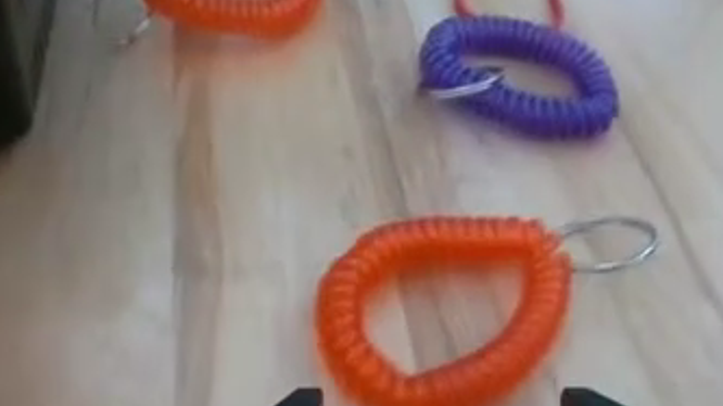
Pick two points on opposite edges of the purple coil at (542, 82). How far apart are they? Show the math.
Actual size ≈ 5.6 cm
Opposite edges: (427, 33), (615, 114)
Apparent size = sqrt((615 - 427)^2 + (114 - 33)^2) = 205 px
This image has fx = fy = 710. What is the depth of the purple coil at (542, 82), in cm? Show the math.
Depth = focal length * actual size / apparent size = 710 * 5.6 / 205 = 19.4 cm
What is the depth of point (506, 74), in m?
0.199
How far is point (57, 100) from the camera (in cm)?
18.2
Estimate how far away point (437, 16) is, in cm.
21.7
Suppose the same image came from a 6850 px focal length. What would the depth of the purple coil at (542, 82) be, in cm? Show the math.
Depth = focal length * actual size / apparent size = 6850 * 5.6 / 205 = 187.1 cm
